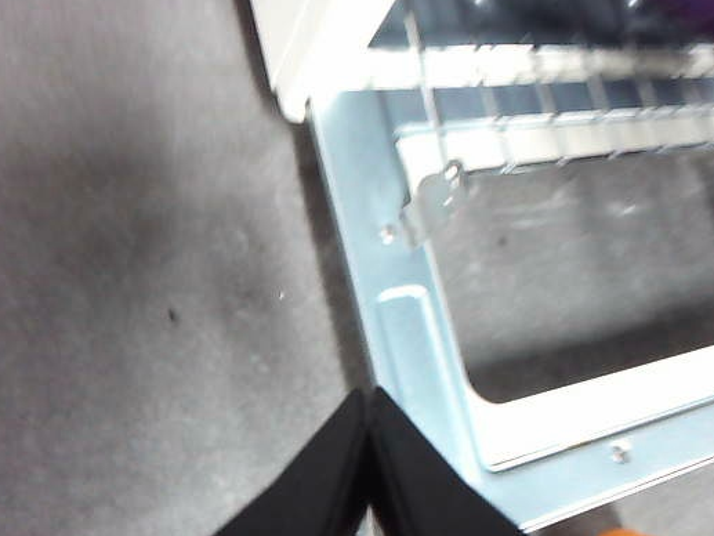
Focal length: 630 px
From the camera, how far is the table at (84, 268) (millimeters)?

225 millimeters.

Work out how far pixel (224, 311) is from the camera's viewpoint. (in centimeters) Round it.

24 centimeters.

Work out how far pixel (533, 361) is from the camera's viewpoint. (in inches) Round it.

11 inches.

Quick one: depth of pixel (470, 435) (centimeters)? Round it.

21 centimeters.

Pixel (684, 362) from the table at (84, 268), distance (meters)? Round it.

0.23 meters.

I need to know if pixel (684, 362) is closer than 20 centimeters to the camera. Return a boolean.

False

